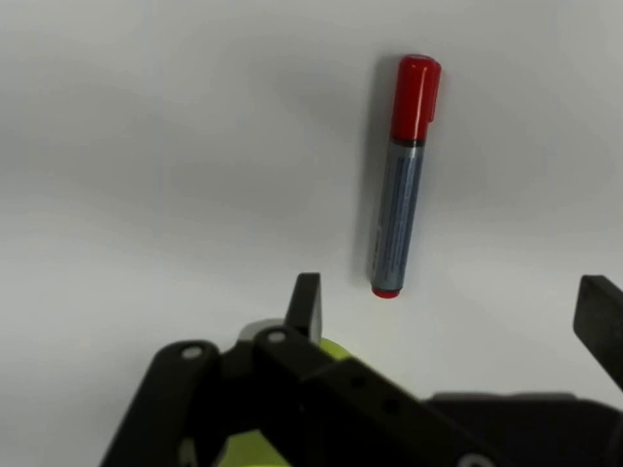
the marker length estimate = 129 millimeters.
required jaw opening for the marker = 17 millimeters.
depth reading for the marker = 213 millimeters.
